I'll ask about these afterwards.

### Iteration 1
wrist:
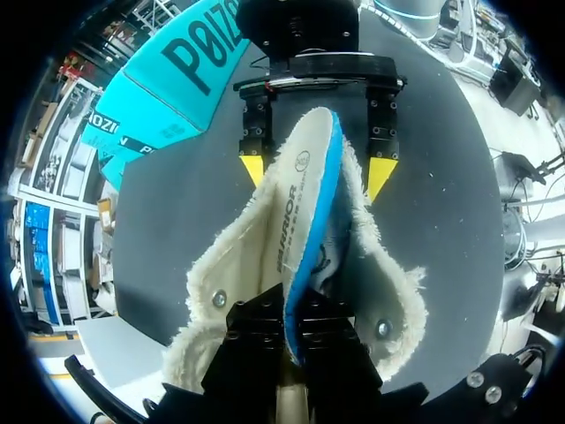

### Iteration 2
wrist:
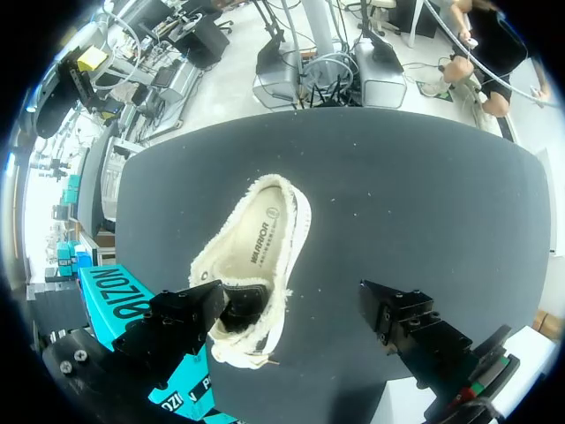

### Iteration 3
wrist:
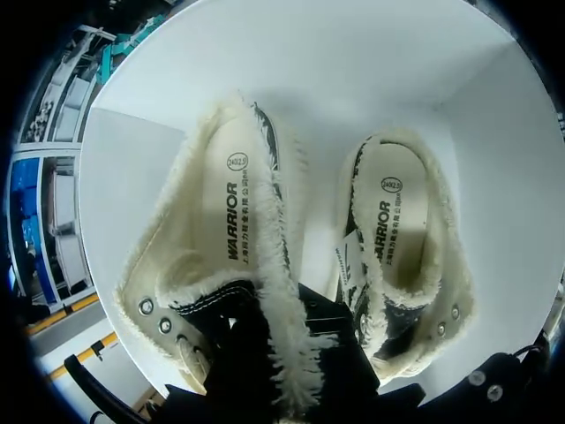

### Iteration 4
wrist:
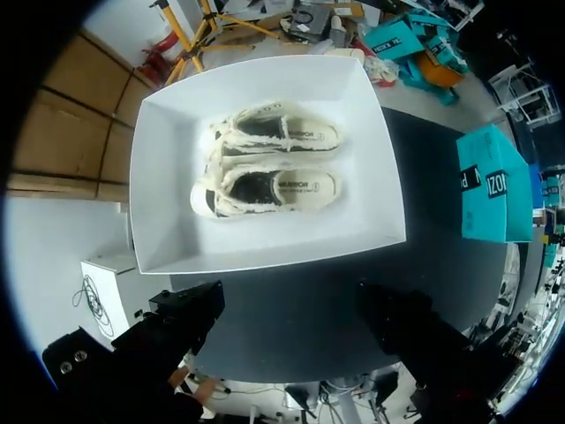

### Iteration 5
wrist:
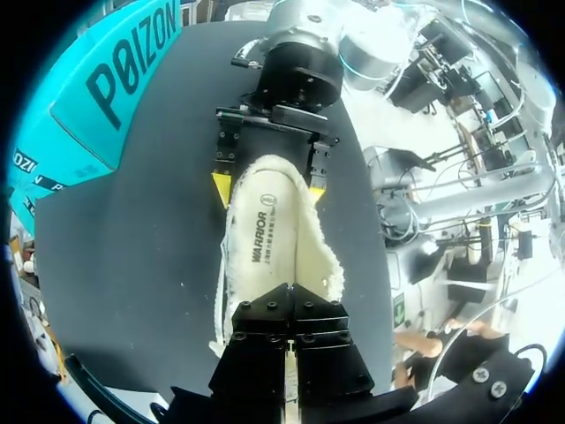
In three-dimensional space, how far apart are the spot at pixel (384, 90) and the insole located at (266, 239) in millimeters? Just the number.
2169
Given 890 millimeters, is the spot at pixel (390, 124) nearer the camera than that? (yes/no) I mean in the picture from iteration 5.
No.
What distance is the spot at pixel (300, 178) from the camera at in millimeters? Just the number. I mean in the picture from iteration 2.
233
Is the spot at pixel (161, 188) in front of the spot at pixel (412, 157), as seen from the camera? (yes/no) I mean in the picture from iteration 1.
No.
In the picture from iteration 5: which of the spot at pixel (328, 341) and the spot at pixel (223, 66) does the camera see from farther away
spot at pixel (223, 66)
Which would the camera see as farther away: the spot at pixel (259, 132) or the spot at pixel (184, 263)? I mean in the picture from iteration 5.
spot at pixel (259, 132)
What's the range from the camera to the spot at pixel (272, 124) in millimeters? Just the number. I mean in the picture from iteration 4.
265
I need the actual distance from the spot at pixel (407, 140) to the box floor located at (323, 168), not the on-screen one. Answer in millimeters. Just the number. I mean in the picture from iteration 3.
77
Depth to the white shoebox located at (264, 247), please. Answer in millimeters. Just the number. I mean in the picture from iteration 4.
341
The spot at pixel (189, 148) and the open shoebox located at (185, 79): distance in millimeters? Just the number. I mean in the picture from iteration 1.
103
